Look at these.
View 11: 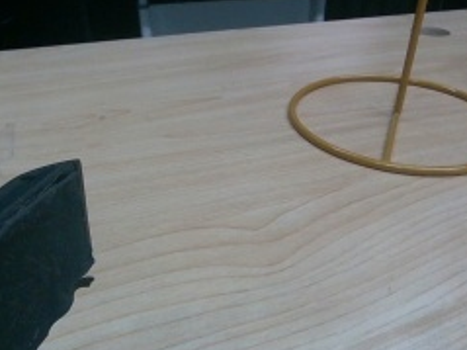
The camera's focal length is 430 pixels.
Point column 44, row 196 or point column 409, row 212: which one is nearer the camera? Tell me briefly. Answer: Point column 44, row 196 is nearer the lens.
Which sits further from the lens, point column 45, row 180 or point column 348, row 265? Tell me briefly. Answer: Point column 348, row 265 is the more distant one.
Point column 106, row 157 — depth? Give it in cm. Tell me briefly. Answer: About 26.9 cm from the camera.
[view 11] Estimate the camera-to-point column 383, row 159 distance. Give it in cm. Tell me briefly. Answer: 25.9 cm from the camera.
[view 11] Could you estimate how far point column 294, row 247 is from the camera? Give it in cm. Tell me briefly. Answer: It's about 19.7 cm away.
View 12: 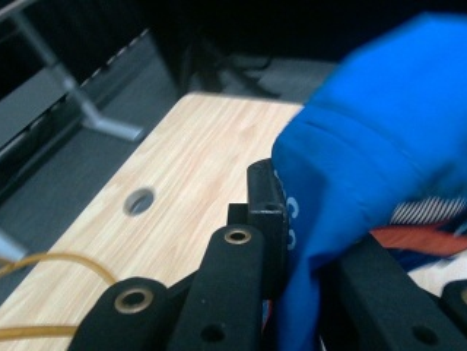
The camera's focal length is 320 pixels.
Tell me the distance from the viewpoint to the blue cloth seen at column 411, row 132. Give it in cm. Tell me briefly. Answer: The blue cloth seen at column 411, row 132 sits about 7.3 cm away.
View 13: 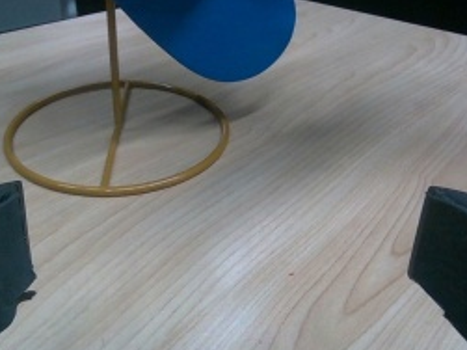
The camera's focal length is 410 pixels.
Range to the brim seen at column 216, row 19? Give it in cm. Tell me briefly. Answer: 26.3 cm from the camera.
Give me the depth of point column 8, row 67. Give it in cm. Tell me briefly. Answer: Close to 37.3 cm.
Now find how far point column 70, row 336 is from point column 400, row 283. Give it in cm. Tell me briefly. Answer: Looks like 15.0 cm.
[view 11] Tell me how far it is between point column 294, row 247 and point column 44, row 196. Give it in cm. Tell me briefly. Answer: Around 13.9 cm.
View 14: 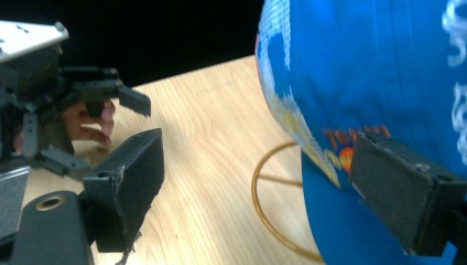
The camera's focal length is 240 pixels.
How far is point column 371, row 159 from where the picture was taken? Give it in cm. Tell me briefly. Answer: The camera is 8.2 cm from point column 371, row 159.
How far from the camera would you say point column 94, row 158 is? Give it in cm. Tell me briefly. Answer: Approximately 32.7 cm.
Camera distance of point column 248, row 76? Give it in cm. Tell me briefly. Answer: Roughly 47.8 cm.
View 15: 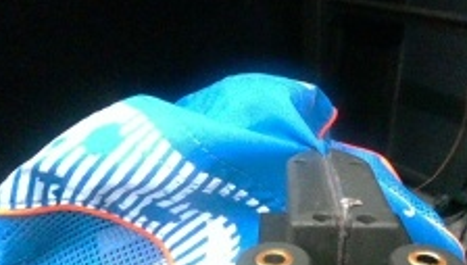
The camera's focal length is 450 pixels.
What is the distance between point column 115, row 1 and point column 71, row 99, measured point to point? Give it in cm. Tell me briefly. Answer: About 25.5 cm.
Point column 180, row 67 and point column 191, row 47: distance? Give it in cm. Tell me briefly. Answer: approx 6.1 cm
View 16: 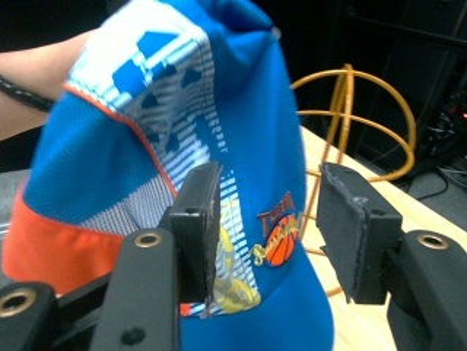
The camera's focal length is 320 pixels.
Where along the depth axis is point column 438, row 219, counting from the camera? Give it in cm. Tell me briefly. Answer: Its depth is about 53.0 cm.
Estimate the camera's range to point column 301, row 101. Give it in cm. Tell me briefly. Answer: Roughly 160.4 cm from the viewpoint.
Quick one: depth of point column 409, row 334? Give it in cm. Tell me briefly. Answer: I'd estimate 6.7 cm.
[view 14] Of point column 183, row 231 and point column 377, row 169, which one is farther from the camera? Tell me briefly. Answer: Probably point column 183, row 231.
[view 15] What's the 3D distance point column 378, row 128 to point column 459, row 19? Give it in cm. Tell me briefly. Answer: ~52.9 cm
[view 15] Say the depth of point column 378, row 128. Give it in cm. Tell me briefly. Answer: Approximately 147.3 cm.
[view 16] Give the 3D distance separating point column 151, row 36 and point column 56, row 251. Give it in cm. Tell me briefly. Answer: Around 9.9 cm, point to point.
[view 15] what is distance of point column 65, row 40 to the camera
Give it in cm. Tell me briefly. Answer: Looks like 108.0 cm.
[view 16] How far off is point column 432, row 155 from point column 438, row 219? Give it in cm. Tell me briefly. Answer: Around 145.1 cm.
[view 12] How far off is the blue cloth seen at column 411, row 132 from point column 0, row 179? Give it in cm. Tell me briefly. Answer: roughly 216.4 cm
